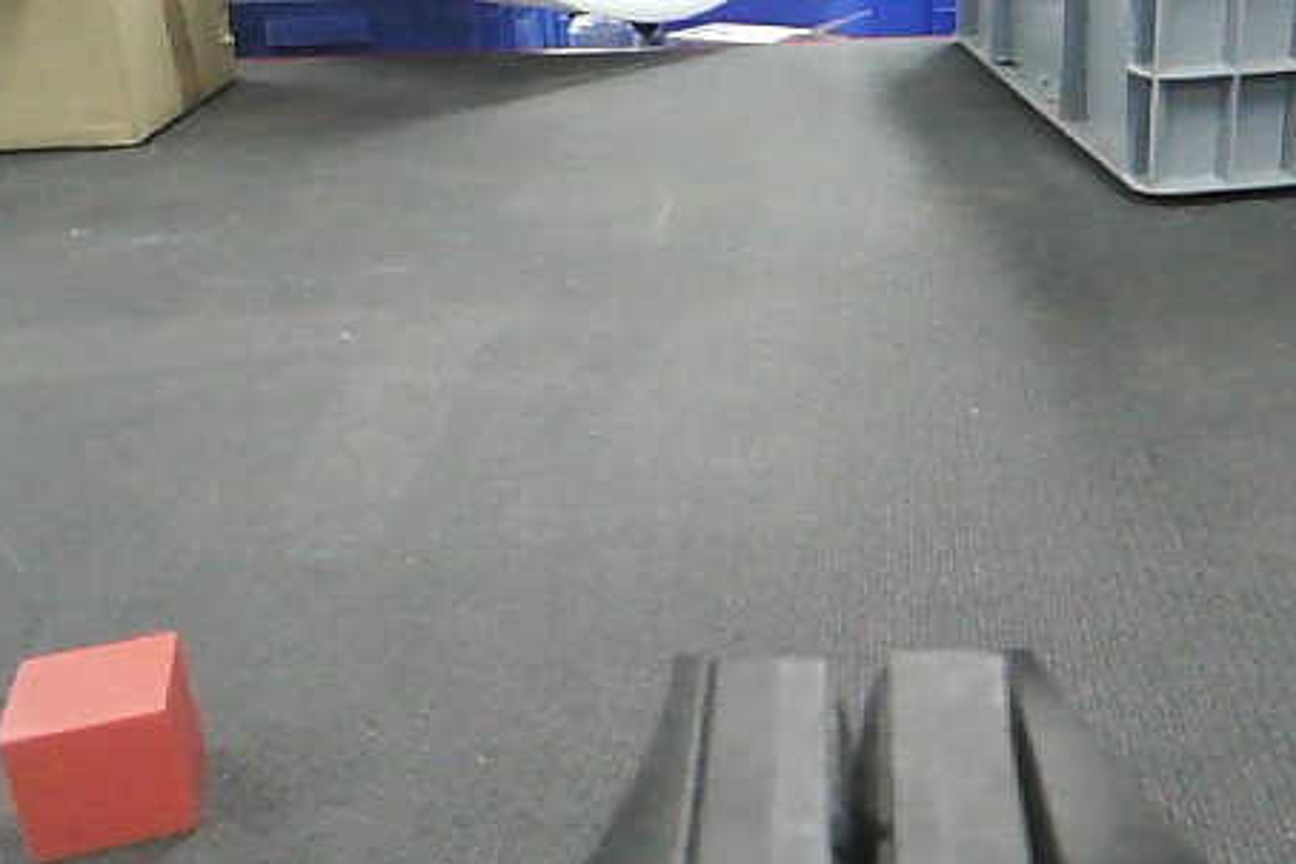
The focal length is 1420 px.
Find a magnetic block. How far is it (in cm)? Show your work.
Pixel: (101, 742)
Endpoints: (79, 651), (123, 846)
Apparent size = √((123 − 79)² + (846 − 651)²) = 200 px
Actual size ≈ 5.0 cm
Distance from the camera = focal length × actual size ÷ apparent size = 1420 × 5.0 ÷ 200 = 35.5 cm
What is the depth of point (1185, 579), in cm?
44.1
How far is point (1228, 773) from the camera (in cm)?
35.4
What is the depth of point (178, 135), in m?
1.10
